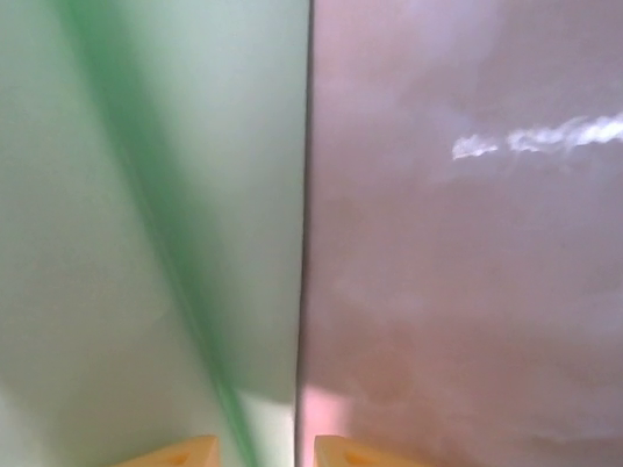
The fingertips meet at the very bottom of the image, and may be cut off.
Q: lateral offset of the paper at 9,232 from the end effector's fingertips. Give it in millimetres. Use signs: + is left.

38

